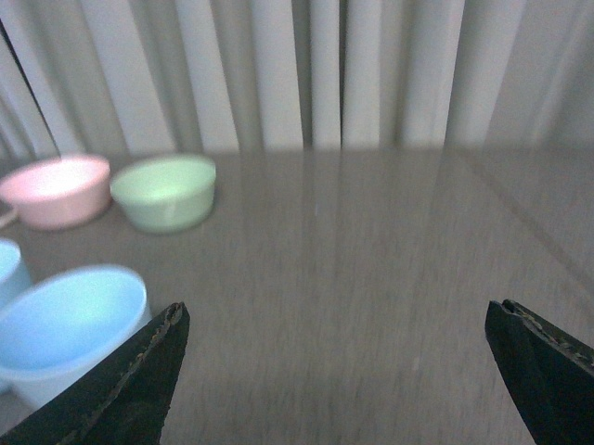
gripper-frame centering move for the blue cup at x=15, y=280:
left: 7.6 inches, down: 3.2 inches
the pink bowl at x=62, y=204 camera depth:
16.0 inches
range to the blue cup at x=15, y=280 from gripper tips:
9.4 inches
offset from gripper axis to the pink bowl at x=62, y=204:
left: 10.6 inches, down: 4.4 inches
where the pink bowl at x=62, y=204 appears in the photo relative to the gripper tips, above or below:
above
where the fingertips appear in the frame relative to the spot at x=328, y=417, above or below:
above
